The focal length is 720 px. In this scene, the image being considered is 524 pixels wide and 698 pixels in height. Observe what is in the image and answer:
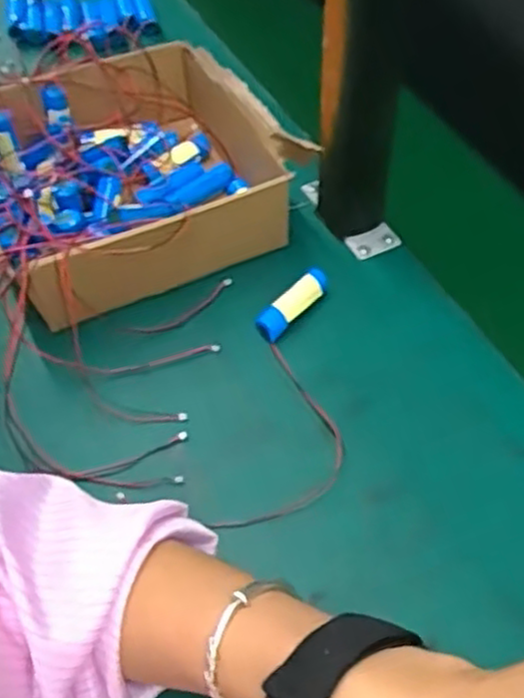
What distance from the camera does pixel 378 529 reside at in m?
0.444

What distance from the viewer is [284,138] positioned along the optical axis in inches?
21.28

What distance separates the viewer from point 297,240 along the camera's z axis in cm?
59.3

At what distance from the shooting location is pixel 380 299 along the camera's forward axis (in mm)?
560

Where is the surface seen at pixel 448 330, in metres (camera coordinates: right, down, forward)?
(0.148, -0.013, 0.553)

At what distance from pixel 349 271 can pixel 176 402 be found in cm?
17.6

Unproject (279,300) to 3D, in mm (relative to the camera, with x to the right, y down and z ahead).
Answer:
(15, -34, 530)

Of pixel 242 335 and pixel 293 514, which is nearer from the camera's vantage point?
pixel 293 514

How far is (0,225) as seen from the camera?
20.13 inches

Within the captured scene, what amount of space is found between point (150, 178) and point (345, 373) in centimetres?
23.5

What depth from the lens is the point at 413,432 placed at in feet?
1.600

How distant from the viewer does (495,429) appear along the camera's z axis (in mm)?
497

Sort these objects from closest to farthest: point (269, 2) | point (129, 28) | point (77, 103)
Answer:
point (77, 103) < point (129, 28) < point (269, 2)

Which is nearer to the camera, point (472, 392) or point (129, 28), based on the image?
point (472, 392)

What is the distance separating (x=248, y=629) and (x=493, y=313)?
1.473 ft

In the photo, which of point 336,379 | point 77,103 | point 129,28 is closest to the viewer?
point 336,379

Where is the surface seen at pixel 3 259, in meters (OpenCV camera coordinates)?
(-0.167, -0.057, 0.492)

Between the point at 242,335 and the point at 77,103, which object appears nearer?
the point at 242,335

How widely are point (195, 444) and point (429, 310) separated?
21.6 centimetres

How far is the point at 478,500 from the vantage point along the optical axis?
455mm

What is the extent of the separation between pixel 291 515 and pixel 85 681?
0.171 metres

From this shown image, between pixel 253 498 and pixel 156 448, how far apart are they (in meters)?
0.074

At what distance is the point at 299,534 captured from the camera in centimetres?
44.5
